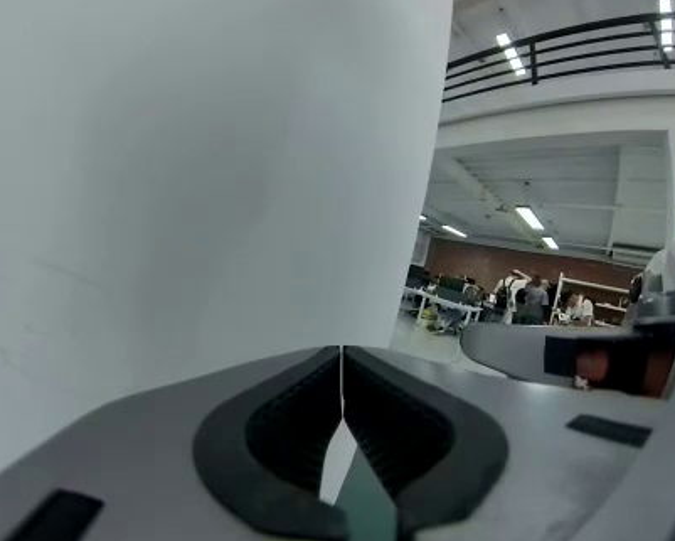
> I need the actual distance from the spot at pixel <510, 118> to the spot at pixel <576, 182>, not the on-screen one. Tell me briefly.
Straight line: 5.7 feet.
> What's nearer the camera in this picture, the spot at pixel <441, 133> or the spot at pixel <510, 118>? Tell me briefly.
The spot at pixel <510, 118> is closest.
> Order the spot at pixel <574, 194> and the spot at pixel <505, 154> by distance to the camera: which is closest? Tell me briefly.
The nearer one is the spot at pixel <505, 154>.
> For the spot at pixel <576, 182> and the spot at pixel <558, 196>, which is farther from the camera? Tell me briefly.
The spot at pixel <558, 196> is the farther one.
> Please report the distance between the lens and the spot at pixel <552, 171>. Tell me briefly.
Looks like 7.8 feet.
